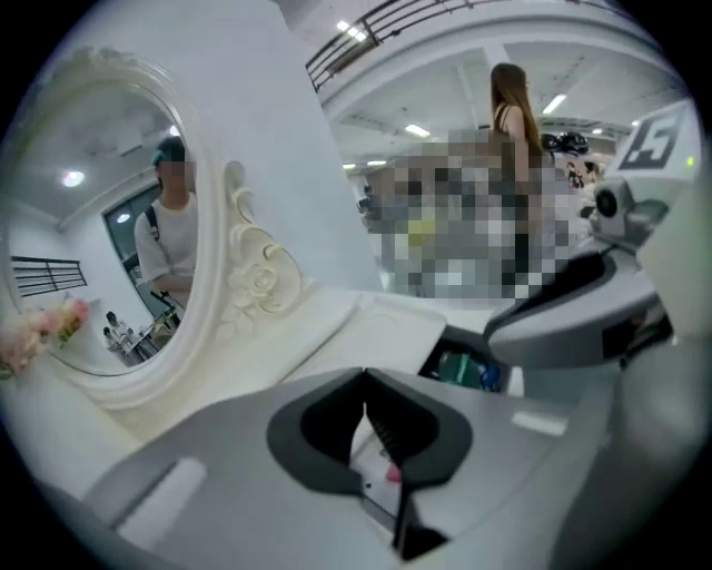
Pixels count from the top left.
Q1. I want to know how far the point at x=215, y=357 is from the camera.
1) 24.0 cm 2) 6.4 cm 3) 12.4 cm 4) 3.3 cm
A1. 1

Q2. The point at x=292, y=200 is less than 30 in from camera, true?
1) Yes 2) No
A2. 1

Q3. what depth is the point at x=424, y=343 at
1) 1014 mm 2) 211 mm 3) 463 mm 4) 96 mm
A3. 2

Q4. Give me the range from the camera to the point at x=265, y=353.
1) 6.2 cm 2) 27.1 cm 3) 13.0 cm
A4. 2

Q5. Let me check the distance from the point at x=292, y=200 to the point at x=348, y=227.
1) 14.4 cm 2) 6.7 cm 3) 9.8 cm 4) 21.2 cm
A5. 4

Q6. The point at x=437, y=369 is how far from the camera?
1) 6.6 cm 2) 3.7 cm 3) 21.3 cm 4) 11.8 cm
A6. 3

